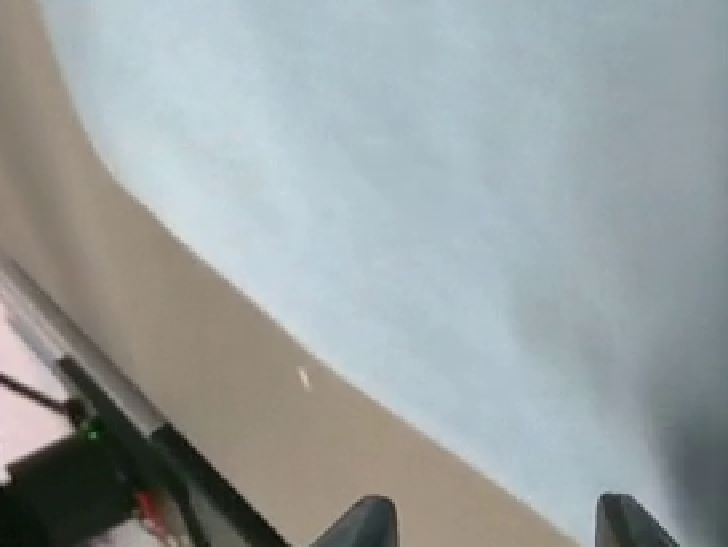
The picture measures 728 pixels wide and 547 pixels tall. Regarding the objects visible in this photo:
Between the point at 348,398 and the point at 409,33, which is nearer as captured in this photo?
the point at 409,33

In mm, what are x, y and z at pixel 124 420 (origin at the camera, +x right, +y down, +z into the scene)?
(-131, 82, 598)

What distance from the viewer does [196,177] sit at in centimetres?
26.0

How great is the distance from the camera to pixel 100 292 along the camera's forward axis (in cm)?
52.4

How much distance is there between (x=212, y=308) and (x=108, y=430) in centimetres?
29.4

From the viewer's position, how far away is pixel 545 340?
0.163 metres

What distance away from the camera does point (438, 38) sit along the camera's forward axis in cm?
15.2

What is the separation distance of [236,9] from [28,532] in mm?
465

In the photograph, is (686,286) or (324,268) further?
(324,268)

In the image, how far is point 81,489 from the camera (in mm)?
612

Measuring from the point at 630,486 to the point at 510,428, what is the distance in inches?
1.07

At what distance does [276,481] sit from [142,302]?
10.3 centimetres

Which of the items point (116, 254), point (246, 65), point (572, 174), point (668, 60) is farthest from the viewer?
point (116, 254)

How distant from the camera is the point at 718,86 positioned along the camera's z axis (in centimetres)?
11.2

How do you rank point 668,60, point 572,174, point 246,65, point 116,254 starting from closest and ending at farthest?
1. point 668,60
2. point 572,174
3. point 246,65
4. point 116,254

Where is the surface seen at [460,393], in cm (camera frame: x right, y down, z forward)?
(1.8, 2.2, 19.4)

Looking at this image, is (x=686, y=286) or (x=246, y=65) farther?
(x=246, y=65)

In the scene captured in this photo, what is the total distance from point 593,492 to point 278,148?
0.301 feet

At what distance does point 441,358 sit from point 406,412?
25 millimetres

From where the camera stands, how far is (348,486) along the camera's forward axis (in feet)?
1.059

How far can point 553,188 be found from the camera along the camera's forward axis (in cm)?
14.5

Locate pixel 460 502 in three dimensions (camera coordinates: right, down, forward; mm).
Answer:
(23, 56, 251)

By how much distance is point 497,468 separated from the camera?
19.7 centimetres
